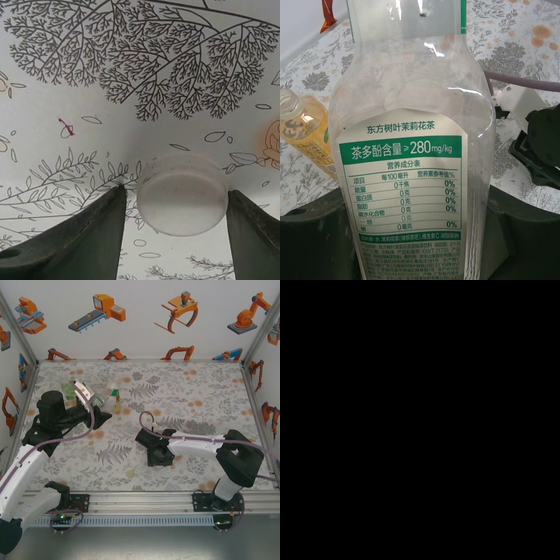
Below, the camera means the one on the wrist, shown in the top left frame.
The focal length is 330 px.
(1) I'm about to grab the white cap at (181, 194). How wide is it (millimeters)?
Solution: 38 mm.
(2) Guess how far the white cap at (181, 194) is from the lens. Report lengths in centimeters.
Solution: 13.5 cm.
